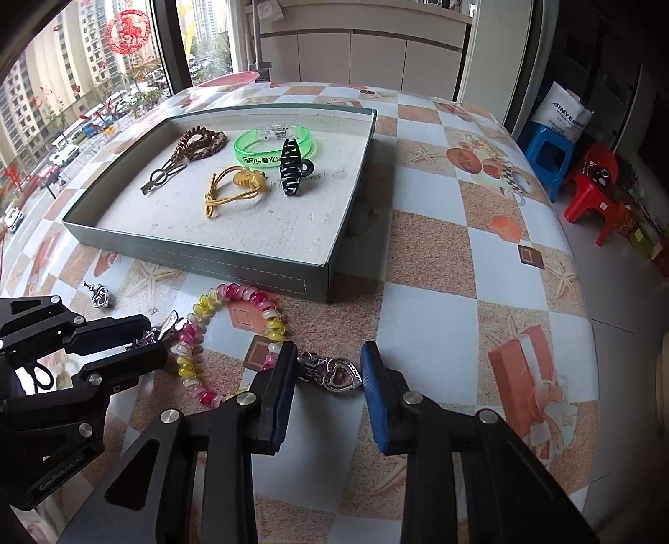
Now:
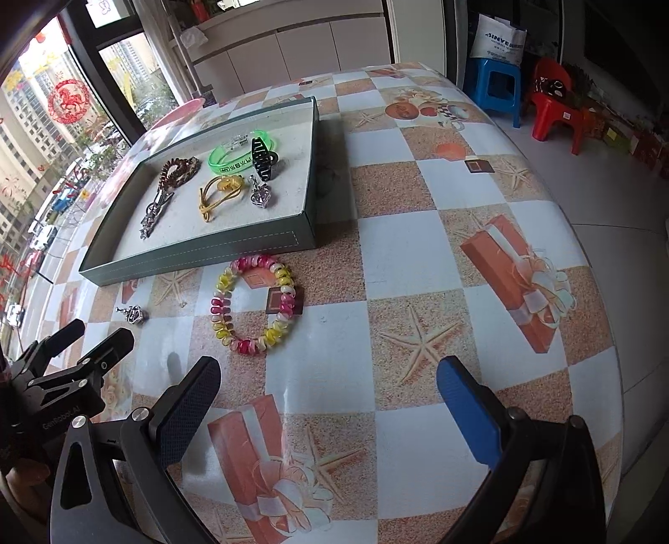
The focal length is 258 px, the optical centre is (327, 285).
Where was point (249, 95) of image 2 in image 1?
[304, 85]
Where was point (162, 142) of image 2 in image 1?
[198, 104]
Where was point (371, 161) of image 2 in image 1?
[418, 210]
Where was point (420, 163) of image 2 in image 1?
[472, 232]
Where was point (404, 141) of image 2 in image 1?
[460, 197]
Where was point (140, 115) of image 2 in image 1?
[194, 70]
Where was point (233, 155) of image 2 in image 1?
[264, 146]
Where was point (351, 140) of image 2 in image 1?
[401, 175]
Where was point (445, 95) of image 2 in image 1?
[511, 158]
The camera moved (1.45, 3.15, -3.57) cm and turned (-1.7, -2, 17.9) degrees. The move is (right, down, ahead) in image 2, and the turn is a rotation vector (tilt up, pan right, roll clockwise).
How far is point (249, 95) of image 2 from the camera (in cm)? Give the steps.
Match in image 1: (304, 85)
Lens distortion: too large to triangulate
Depth by eye ≈ 40.0 cm
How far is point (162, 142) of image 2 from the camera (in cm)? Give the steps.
Match in image 1: (198, 104)
Lens distortion: too large to triangulate
Depth by eye ≈ 39.3 cm
